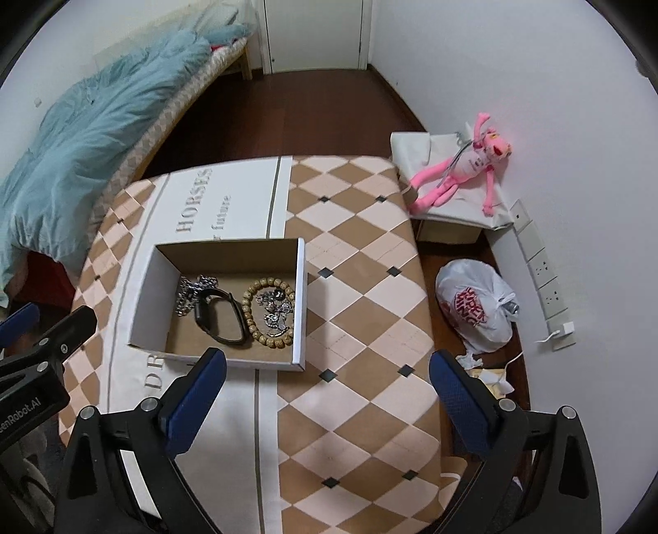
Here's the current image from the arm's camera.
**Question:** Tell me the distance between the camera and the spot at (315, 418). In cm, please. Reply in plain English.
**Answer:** Its depth is about 23.2 cm.

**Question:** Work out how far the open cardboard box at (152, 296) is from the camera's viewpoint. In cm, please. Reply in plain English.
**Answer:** Looks like 23.8 cm.

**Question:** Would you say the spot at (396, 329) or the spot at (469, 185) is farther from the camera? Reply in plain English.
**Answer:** The spot at (469, 185) is deeper.

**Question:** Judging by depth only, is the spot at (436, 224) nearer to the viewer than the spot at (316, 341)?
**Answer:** No.

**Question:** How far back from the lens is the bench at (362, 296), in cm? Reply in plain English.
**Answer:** The depth is 29.2 cm.

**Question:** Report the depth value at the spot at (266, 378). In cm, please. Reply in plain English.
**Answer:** It's roughly 25.0 cm from the lens.

